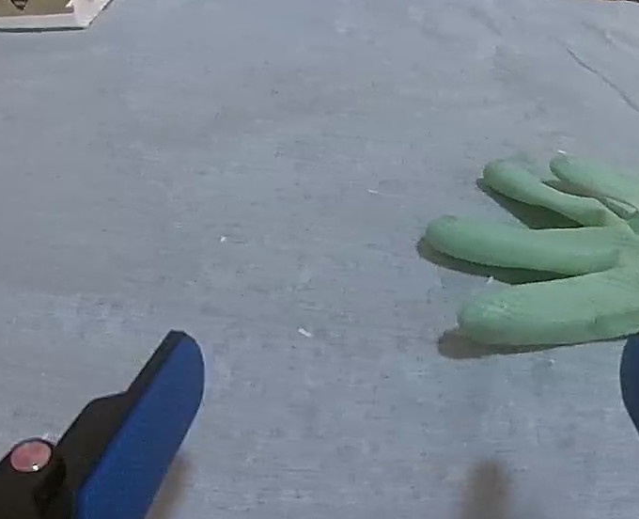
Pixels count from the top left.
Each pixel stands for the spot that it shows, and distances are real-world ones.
### So how far is the spot at pixel 39,109 from the spot at pixel 584,435?
About 335 millimeters

### So how far is the spot at pixel 22,24 from the spot at pixel 511,511?
About 488 millimeters

### So how far is the spot at pixel 235,420 from the spot at pixel 397,308?
About 71 millimeters

### What is the distance between the camera and the spot at pixel 235,420?
About 178 millimeters

### What's the distance from my viewpoint to the spot at pixel 22,24?
About 417 millimeters

### Taking 200 millimeters as the threshold, is the spot at pixel 584,435 beyond it from the camera? Write 1 for yes and 0 for no.
0

